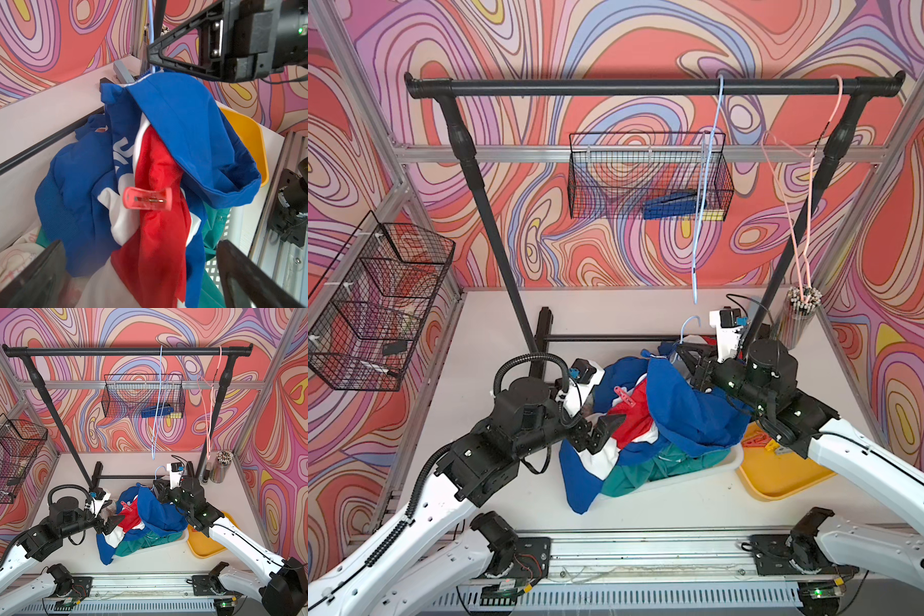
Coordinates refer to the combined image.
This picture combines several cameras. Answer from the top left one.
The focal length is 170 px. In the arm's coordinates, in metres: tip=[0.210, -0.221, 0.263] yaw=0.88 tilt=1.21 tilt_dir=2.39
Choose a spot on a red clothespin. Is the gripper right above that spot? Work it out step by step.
Red clothespin: pixel (147, 198)
Spot straight below the gripper: (127, 273)
Offset right in the image ≈ 0.008 m
Offset up in the image ≈ 0.035 m
Image right, in the arm's axes = (cos(yaw), sin(yaw)) = (cos(0.88), sin(0.88)) = (0.637, 0.771)
Image up, in the arm's axes = (-sin(yaw), cos(yaw)) = (-0.771, 0.637)
Move = offset right × image right + offset up × image up = 0.008 × (0.637, 0.771) + 0.035 × (-0.771, 0.637) = (-0.022, 0.028) m
Target = tip + move = (0.210, -0.221) + (-0.022, 0.028) = (0.188, -0.193) m
Length of the move = √((-0.022)² + 0.028²) = 0.036 m
Lined up (within 0.02 m)? 0.036 ≥ 0.02, so no
